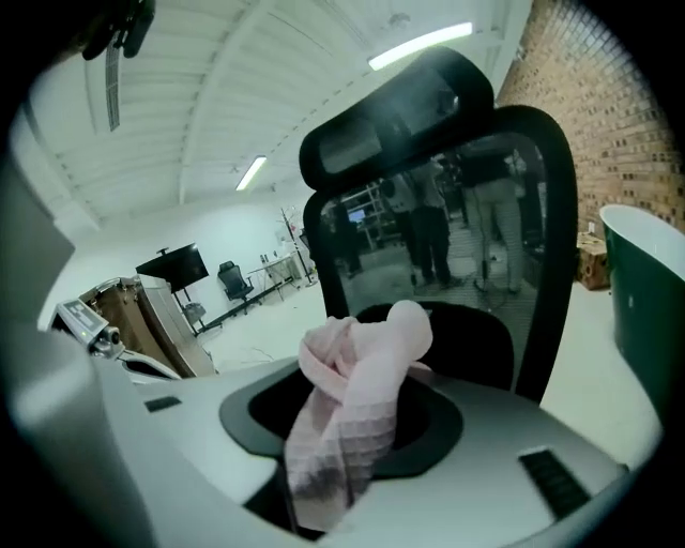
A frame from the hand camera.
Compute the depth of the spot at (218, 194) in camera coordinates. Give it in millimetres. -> 3085 millimetres
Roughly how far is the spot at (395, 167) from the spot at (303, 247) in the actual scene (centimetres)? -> 347.5 centimetres
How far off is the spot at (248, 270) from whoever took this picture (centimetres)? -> 366.1 centimetres
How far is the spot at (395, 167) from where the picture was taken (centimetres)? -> 23.6 centimetres
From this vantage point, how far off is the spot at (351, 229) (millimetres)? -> 326 millimetres
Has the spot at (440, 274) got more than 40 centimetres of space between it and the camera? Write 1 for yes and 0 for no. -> 0
